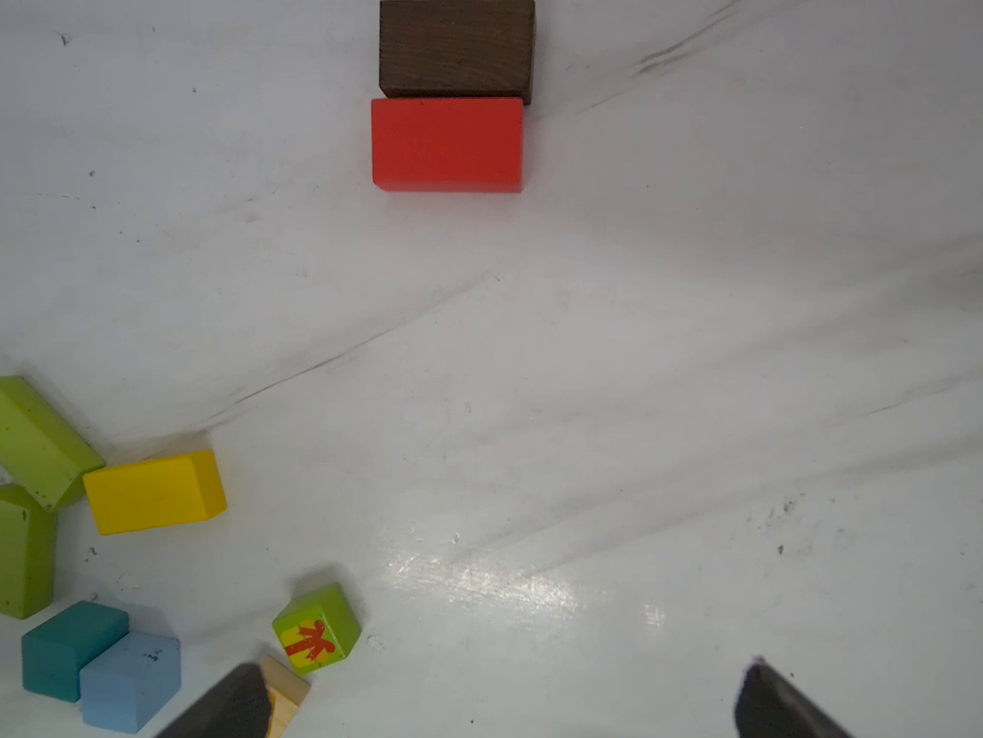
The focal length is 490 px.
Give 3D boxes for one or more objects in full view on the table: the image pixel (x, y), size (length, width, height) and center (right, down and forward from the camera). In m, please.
- natural wooden block: [316, 629], [0.031, 0.031, 0.020], [-0.085, 0.119, 0.232] m

